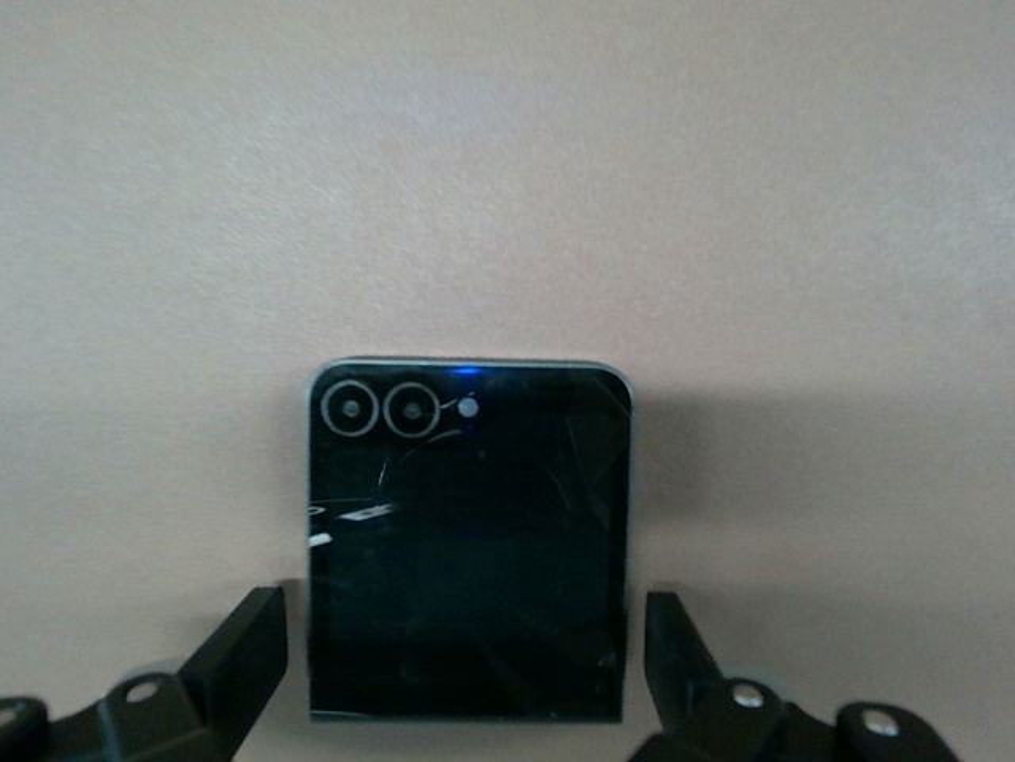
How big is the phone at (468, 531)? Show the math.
Physical size ~ 8.2 cm
Opposite edges: (466, 718), (471, 361)
Size in the image = sqrt((471 - 466)**2 + (718 - 361)**2) = 357 px
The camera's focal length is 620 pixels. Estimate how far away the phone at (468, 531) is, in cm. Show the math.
Distance = focal length * physical size / size in the image = 620 * 8.2 / 357 = 14.2 cm
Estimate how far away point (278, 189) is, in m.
0.14
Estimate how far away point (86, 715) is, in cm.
10.4
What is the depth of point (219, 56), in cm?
14.2
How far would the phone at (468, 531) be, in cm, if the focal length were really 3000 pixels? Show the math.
Distance = focal length * physical size / size in the image = 3000 * 8.2 / 357 = 68.9 cm
